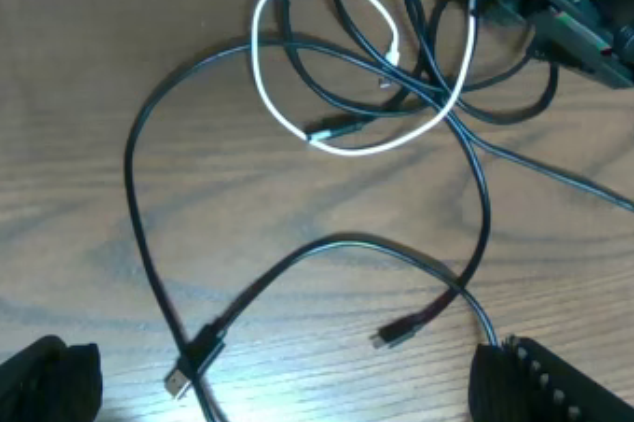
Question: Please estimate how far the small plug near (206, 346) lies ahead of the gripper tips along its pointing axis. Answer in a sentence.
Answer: Along where the gripper points, the separation between its tips and the small plug near (206, 346) is 7.6 inches.

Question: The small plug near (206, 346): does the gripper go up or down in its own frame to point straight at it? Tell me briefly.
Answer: Move the gripper down.

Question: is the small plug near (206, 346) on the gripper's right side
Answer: No

